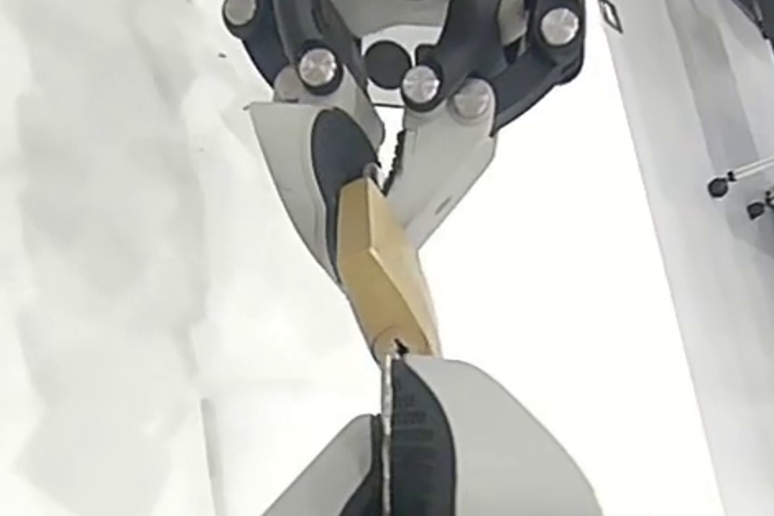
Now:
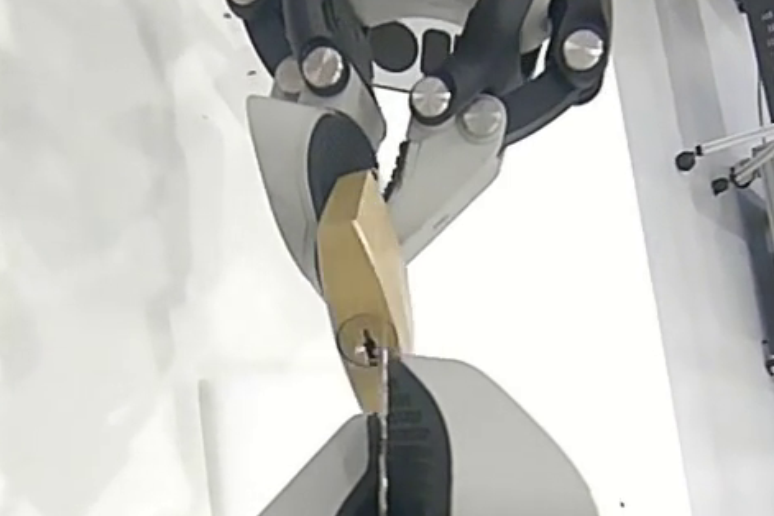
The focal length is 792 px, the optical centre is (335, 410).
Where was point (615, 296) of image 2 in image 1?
[632, 311]
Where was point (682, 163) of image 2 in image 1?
[715, 190]
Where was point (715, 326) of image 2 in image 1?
[761, 350]
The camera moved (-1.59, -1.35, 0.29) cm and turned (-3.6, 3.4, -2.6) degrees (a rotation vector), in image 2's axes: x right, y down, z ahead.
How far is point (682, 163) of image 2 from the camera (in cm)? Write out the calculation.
Same point in image 1: (715, 190)
Lens distortion: small
With the camera's turn undone = (715, 190) rotated by (3.6, -3.4, 2.6) degrees = (676, 159)
Parallax in x = 676 - 682 = -6 px, too small to triangulate
Depth by eye ≈ 249.4 cm
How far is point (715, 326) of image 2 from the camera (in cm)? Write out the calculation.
Same point in image 1: (761, 350)
Lens distortion: small
With the camera's turn undone = (761, 350) rotated by (3.6, -3.4, 2.6) degrees = (708, 320)
Parallax in x = 708 - 715 = -7 px, too small to triangulate
Depth by eye ≈ 246.8 cm
